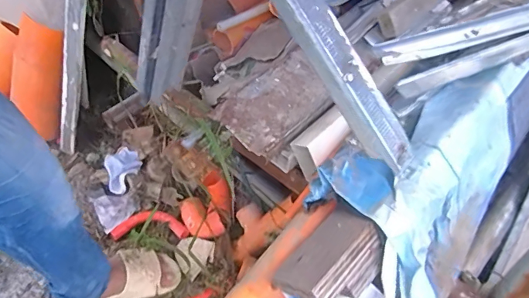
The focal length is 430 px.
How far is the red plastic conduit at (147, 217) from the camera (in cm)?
115.1
